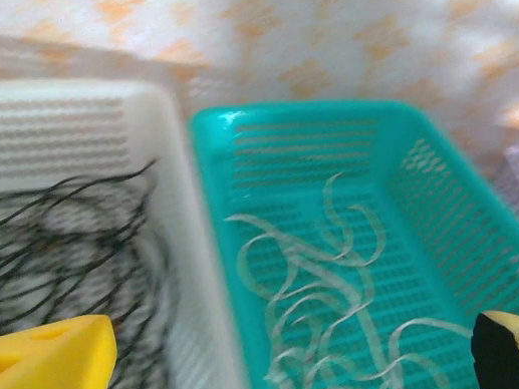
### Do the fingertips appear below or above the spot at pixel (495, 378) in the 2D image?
above

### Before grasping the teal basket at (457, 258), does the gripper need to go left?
no

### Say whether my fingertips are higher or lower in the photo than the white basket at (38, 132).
lower

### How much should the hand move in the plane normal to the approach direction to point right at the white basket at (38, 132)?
24 cm to the left, 4 cm down

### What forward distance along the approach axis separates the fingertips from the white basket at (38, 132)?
29 cm

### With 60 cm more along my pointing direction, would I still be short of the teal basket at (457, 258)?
no

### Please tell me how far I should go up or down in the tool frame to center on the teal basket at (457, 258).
16 cm down

